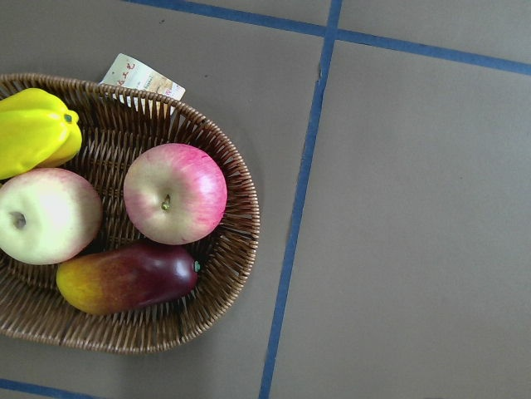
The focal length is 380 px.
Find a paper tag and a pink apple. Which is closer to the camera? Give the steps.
Paper tag: at (128, 72), depth ≈ 35.7 cm
Pink apple: at (174, 183), depth ≈ 28.7 cm
Depths: 28.7 < 35.7
Closer: pink apple
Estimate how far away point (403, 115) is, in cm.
36.5
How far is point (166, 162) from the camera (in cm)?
28.7
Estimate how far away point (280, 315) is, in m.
0.379
